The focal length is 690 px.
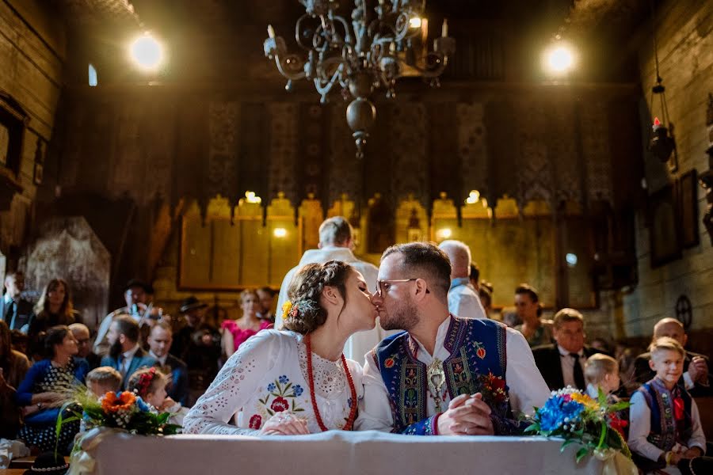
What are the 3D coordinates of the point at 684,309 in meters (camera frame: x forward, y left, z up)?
(8.06, -3.86, -0.85)

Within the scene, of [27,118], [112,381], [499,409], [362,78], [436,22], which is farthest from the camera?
[436,22]

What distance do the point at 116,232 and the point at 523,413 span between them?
8.30 m

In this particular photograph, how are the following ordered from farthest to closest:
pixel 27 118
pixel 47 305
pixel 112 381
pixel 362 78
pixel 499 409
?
pixel 27 118 → pixel 47 305 → pixel 362 78 → pixel 112 381 → pixel 499 409

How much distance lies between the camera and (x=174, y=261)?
36.6 feet

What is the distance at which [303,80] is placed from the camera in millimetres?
9391

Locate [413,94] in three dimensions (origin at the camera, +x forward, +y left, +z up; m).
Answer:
(9.35, -0.78, 1.95)

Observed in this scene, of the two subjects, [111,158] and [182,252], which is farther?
[182,252]

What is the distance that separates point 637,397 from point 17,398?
4328 mm

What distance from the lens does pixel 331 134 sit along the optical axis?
927 centimetres

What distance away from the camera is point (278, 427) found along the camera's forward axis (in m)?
2.15

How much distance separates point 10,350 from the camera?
5.51m

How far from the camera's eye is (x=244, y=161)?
9312 millimetres

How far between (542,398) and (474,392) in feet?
0.77

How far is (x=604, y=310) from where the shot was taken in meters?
10.8

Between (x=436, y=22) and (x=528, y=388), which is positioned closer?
(x=528, y=388)

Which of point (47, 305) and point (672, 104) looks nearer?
point (47, 305)

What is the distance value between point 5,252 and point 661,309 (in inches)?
323

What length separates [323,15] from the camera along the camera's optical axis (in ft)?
19.4

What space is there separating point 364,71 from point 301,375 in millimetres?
3611

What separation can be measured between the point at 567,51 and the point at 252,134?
15.1 ft

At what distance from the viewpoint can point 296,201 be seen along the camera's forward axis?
9.16 meters

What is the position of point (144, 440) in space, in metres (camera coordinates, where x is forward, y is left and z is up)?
(1.93, 0.60, -0.57)
